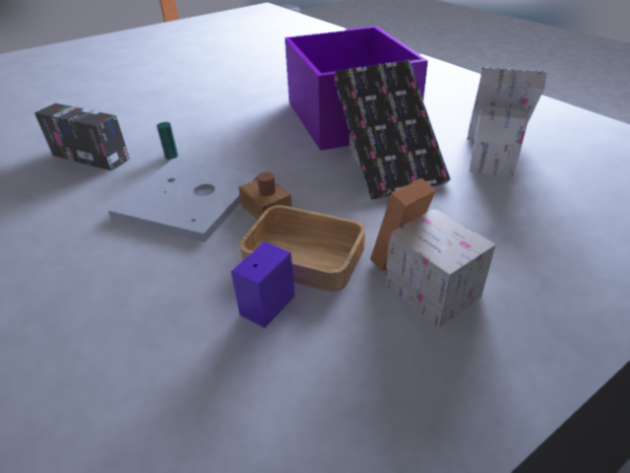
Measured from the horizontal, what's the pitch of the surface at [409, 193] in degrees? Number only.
14
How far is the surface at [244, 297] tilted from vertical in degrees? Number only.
0
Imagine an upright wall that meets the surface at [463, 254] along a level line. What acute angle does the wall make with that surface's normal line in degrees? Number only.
0
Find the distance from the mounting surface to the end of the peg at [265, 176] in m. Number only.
0.026
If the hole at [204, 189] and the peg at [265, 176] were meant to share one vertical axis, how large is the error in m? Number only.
0.113
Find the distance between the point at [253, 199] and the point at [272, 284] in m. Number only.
0.202
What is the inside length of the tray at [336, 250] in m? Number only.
0.138
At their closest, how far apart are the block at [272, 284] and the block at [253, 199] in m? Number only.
0.124
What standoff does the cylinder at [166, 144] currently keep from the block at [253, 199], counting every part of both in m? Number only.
0.213
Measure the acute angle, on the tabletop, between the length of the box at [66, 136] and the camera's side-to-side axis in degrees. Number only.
25
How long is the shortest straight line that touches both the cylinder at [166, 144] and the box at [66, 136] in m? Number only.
0.063
